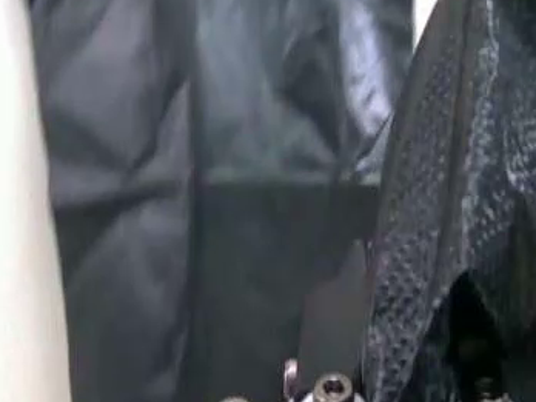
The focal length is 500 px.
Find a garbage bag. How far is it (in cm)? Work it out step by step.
Pixel: (224, 42)
Endpoints: (50, 177), (373, 139)
Apparent size = sqrt((373 - 50)**2 + (177 - 139)**2) = 325 px
Actual size ~ 21.4 cm
Depth = focal length * actual size / apparent size = 500 * 21.4 / 325 = 32.9 cm
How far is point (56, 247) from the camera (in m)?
0.300
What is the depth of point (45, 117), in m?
0.294
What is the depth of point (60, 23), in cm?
29.2
